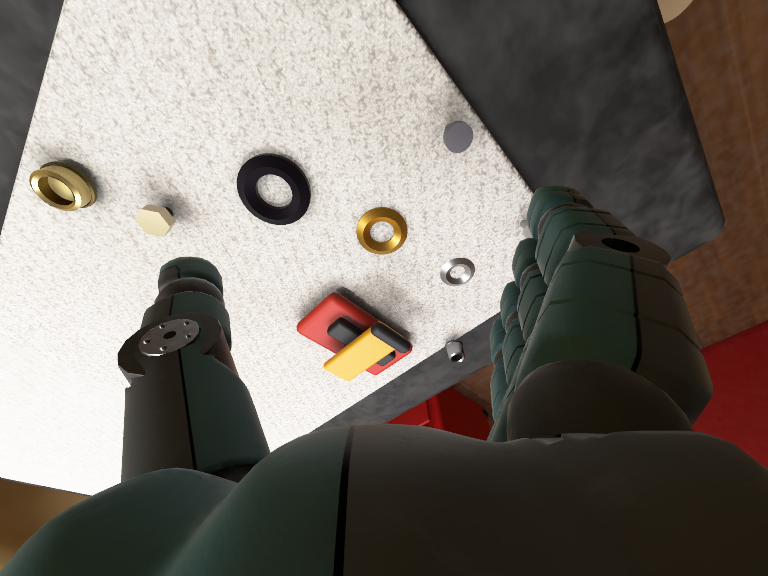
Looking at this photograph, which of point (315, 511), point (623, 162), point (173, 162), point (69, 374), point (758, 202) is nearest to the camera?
point (315, 511)

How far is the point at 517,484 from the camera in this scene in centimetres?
3.1

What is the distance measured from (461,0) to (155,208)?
37.9 centimetres

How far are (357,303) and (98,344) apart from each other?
1.468 ft

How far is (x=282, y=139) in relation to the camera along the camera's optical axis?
12.98 inches

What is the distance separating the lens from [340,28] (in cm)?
27.5

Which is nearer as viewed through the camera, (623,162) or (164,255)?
(623,162)

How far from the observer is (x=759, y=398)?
1.505 meters

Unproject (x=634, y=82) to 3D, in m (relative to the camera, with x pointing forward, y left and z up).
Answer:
(0.322, -0.267, 0.219)

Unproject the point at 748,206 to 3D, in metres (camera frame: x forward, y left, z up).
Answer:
(1.212, -1.464, 0.327)

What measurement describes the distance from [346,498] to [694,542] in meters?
0.032

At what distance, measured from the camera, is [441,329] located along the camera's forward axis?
522mm

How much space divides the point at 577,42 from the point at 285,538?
1.413 ft

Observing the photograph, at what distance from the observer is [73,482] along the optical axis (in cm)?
83.3

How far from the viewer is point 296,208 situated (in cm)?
36.3

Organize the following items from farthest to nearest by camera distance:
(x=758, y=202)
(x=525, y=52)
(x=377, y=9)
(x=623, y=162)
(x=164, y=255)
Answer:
(x=758, y=202)
(x=164, y=255)
(x=623, y=162)
(x=525, y=52)
(x=377, y=9)

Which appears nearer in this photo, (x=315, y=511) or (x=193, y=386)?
(x=315, y=511)

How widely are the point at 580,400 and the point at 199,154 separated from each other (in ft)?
1.339

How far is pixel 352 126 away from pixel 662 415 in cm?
34.9

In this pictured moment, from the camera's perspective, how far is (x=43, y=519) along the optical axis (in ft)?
5.301

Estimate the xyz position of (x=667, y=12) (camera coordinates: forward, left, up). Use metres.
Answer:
(0.687, -0.645, 0.627)

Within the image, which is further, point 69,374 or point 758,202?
point 758,202

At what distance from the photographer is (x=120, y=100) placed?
0.302 metres
